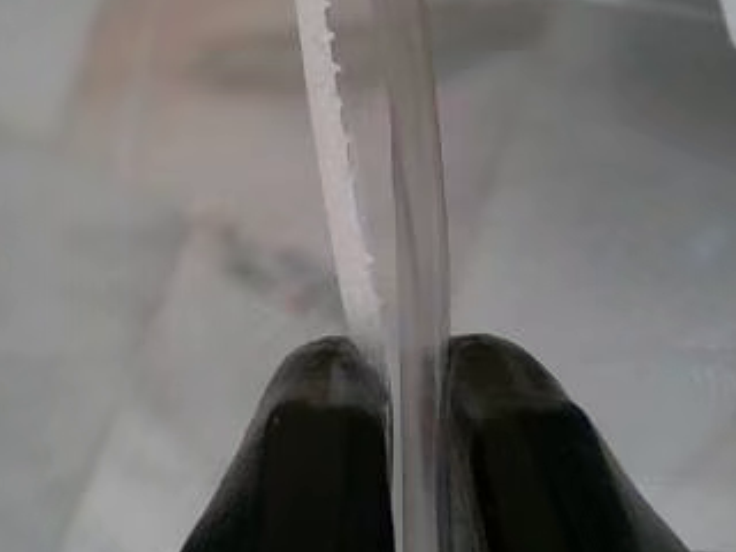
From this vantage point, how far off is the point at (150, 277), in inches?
29.4 inches.

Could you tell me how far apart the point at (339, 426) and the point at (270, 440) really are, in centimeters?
0.6 centimeters.

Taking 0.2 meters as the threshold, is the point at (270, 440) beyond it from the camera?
No.

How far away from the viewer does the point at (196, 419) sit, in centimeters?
72.6 centimeters.

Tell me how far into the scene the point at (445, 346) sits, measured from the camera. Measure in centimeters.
9.9 centimeters.

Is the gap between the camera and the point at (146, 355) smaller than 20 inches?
No.

